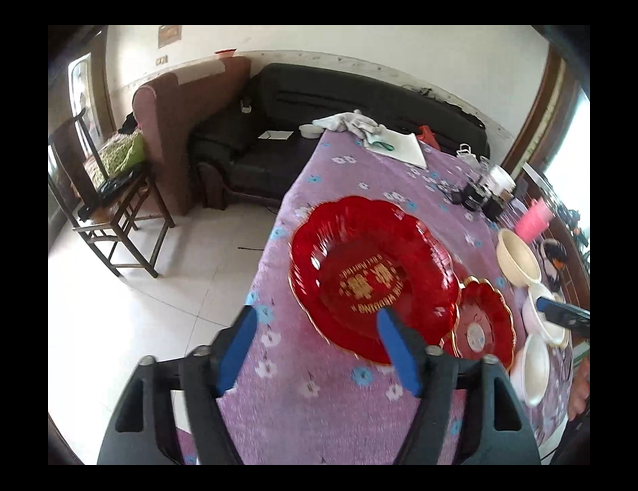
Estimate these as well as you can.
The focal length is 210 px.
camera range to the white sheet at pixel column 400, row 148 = 49.2 centimeters
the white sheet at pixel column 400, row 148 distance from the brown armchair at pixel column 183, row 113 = 106.2 centimeters
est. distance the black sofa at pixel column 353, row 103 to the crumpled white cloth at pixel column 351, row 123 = 94.6 centimeters
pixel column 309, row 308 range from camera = 17.0 centimeters
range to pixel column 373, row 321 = 21.7 centimeters
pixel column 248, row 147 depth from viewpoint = 102.3 centimeters
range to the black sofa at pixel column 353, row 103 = 111.9 centimeters
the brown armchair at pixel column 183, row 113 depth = 73.3 centimeters
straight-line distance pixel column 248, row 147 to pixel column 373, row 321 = 114.5 centimeters
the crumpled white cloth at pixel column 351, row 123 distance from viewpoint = 46.3 centimeters
